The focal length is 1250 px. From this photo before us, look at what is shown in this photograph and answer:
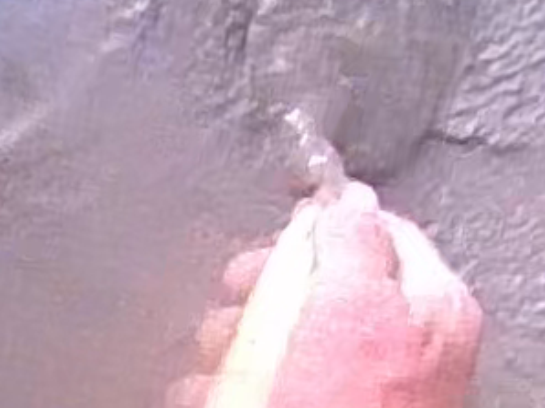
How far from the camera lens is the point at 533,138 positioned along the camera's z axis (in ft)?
1.67

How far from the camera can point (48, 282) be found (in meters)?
0.48

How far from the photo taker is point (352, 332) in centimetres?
35.0

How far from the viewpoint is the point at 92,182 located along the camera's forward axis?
0.49m

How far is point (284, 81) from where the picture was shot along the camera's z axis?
17.93 inches

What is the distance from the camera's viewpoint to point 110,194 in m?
0.49

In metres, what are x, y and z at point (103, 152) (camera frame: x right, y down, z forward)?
(-0.066, -0.020, 0.489)

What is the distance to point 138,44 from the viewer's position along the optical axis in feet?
1.61

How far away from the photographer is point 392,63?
0.48 m

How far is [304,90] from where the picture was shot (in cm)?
45.8

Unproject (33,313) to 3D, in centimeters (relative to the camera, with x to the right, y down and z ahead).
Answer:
(-9.3, 4.3, 48.4)

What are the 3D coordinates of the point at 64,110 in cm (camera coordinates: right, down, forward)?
(-8.0, -3.6, 48.7)
